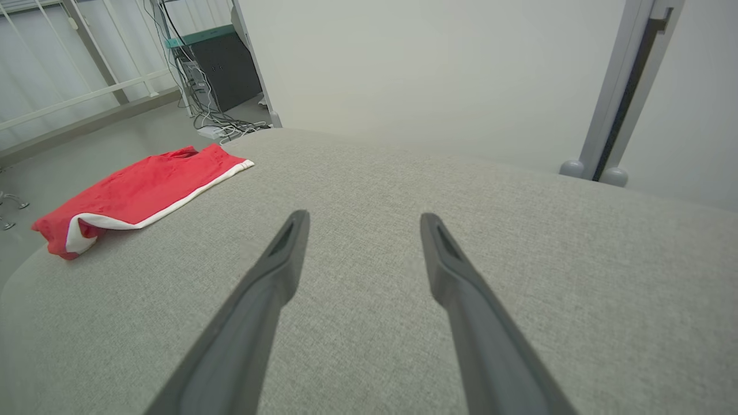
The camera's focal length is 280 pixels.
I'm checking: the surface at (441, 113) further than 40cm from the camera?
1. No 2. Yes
2
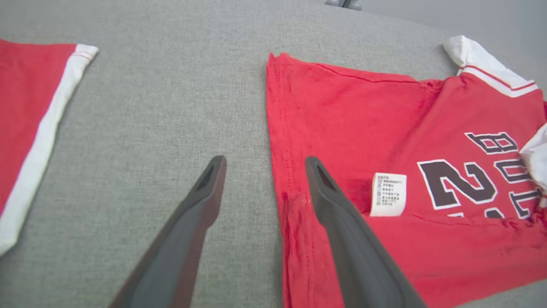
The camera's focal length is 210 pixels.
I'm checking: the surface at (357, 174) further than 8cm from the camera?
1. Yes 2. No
1
